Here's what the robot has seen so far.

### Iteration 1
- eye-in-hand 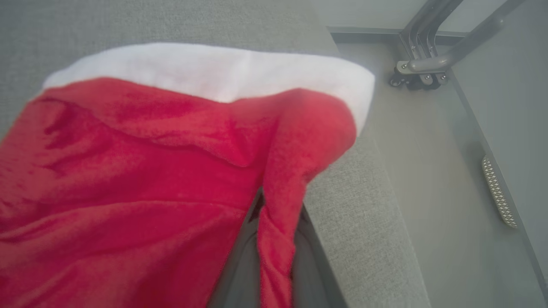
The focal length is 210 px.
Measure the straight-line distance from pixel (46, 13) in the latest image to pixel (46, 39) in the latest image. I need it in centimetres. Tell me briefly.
Best guess: 2.5 centimetres.

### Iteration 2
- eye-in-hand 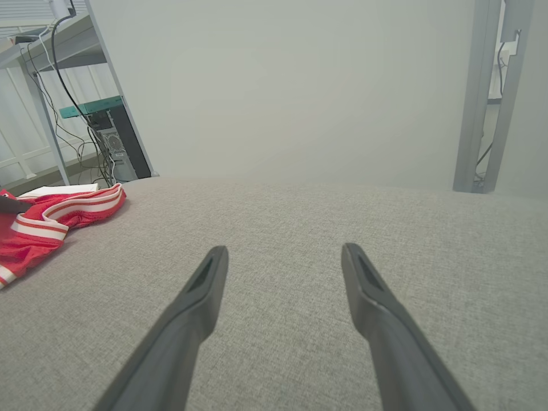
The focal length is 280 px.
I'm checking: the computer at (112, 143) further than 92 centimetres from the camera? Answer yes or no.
Yes
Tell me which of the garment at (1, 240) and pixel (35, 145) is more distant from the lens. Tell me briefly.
Pixel (35, 145) is the more distant one.
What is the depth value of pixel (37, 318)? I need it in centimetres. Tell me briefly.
Approximately 21.8 centimetres.
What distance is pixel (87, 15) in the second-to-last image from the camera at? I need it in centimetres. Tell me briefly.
13.4 centimetres or so.
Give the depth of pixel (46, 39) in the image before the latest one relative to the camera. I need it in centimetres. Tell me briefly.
12.4 centimetres, roughly.
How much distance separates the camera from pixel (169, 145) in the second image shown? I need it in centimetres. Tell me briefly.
Around 82.1 centimetres.
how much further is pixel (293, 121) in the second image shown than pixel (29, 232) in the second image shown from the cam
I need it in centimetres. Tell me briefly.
31.8 centimetres, approximately.
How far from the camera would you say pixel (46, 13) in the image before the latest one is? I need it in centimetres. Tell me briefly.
13.0 centimetres.
